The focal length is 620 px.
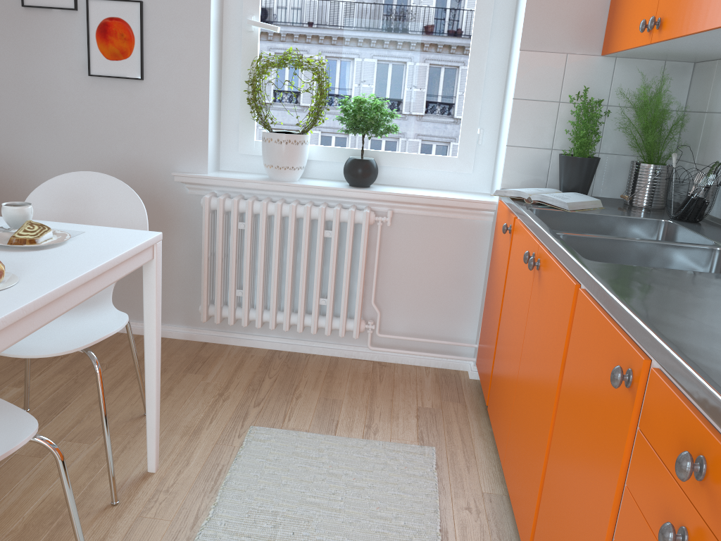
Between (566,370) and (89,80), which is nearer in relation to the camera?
(566,370)

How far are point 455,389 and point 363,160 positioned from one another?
3.51 ft

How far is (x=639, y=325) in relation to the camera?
1.03 meters

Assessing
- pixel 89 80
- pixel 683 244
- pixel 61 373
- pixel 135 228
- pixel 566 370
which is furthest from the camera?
pixel 89 80

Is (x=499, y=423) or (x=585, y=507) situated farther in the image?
(x=499, y=423)

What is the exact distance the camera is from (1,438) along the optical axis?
1.26m

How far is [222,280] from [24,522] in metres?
1.33

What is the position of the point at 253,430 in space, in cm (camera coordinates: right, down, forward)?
(-32, 60, 224)

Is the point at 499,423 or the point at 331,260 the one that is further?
the point at 331,260

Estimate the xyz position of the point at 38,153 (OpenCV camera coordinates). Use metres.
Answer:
(-1.40, -0.50, 2.87)

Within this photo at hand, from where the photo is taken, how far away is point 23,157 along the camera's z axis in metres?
2.88

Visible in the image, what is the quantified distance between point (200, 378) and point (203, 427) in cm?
40

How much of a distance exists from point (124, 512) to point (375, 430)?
923mm

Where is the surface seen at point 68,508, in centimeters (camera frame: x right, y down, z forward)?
(-60, 54, 137)

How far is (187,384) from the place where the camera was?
2.56 m

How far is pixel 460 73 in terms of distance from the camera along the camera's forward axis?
275 centimetres

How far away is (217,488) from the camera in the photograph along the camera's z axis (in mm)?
1911

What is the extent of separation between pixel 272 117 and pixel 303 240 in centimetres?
57

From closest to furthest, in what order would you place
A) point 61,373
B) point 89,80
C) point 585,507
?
point 585,507, point 61,373, point 89,80

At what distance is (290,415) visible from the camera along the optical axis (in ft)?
7.79

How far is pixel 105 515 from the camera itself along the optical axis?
1.75 m

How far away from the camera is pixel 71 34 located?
107 inches

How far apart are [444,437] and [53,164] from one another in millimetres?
2111
